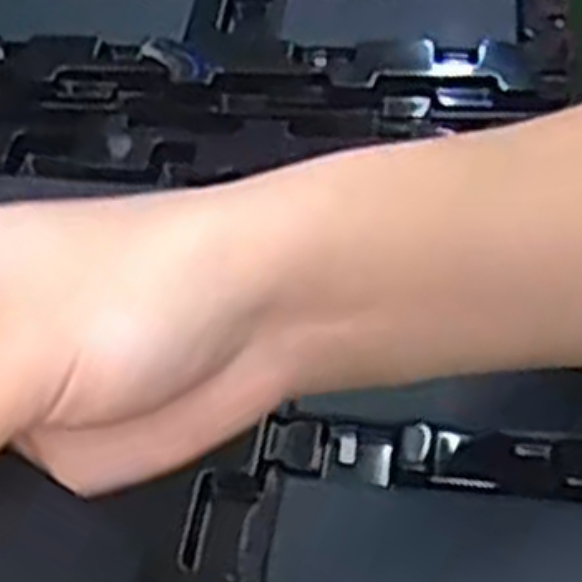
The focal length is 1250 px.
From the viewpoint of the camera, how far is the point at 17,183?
1.480 feet

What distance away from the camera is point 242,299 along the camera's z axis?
258 millimetres

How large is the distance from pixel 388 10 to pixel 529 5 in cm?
5.5

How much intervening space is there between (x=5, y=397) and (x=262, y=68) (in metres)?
0.26

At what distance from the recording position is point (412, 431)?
14.45 inches

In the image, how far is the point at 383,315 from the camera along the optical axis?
0.29 meters

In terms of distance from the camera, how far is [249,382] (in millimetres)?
277

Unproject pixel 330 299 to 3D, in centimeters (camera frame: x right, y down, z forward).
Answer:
(0.9, 0.2, 27.6)

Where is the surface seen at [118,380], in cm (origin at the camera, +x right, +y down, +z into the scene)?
(-3.5, 1.8, 24.9)

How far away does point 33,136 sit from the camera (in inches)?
18.18

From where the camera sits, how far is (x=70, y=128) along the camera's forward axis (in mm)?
463

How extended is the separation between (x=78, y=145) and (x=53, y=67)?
40mm

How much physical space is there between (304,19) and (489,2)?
0.07 m

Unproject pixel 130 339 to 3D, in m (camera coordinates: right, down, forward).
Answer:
(-0.032, 0.010, 0.247)

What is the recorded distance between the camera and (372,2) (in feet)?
1.64

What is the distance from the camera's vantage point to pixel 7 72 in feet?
1.57
